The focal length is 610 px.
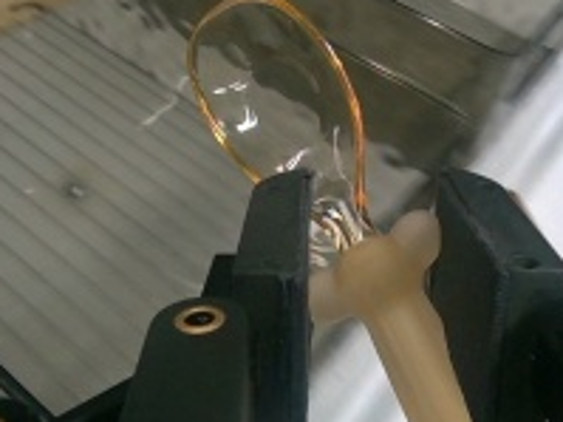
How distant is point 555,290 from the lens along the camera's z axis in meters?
0.073

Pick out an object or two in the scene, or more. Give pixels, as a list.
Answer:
- spoon [284, 109]

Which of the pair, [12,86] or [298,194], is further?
[12,86]

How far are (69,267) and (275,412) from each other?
7.14 inches

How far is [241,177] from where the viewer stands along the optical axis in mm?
279

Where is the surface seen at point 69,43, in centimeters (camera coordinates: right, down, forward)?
(-11.1, -8.8, 32.2)

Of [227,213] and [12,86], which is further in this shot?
[12,86]

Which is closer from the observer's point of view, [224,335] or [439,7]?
[224,335]

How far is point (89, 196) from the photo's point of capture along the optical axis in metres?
0.263

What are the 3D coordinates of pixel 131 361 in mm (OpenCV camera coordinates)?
(-52, 52, 221)

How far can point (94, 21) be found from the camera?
12.42 inches

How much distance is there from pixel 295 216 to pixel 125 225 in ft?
0.579

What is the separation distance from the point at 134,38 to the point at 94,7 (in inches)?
1.09

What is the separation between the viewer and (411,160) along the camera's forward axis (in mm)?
233

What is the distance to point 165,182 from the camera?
0.893 feet

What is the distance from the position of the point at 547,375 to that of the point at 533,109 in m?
0.290

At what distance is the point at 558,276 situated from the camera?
7.3 centimetres

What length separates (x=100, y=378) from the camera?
0.710 ft
